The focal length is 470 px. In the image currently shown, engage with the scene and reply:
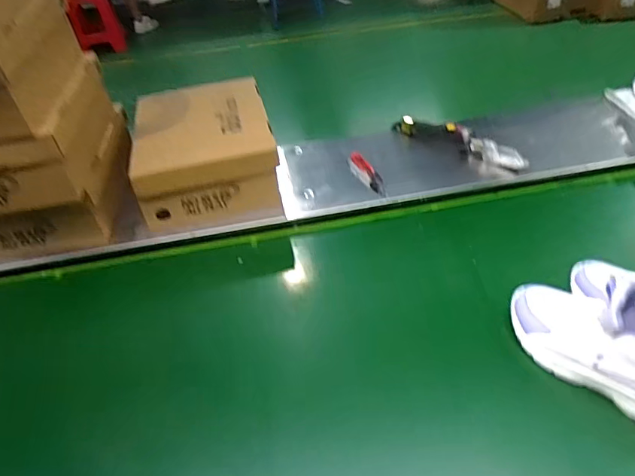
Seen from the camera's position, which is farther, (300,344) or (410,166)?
(410,166)

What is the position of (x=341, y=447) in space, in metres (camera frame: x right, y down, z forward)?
(0.029, 0.246, 0.552)

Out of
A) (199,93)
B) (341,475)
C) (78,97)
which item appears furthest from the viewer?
(199,93)

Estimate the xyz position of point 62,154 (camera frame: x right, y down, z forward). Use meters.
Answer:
(-0.352, -0.115, 0.651)

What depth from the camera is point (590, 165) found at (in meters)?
0.867

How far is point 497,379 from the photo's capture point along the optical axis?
0.577 m

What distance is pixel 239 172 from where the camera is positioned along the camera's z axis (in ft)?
2.575

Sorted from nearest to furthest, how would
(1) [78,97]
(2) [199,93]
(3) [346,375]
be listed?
(3) [346,375], (1) [78,97], (2) [199,93]

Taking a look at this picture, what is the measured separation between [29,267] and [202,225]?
0.995 ft

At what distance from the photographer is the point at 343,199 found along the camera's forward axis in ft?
2.838

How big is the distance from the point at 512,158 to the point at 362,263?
0.374m

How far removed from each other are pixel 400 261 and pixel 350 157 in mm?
299

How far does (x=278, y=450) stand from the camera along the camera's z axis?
21.56 inches

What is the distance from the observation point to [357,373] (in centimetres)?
59.7

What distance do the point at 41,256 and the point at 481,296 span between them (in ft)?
2.407

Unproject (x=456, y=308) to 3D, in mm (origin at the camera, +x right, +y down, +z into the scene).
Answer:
(191, 97, 648)

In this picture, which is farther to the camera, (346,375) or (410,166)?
(410,166)

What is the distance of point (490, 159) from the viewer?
88.3 centimetres

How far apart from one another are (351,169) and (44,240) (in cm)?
55.5

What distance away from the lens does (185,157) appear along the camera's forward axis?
76.7 cm

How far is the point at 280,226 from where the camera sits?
843 millimetres

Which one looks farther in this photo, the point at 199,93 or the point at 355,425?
the point at 199,93

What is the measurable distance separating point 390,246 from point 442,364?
21.1cm
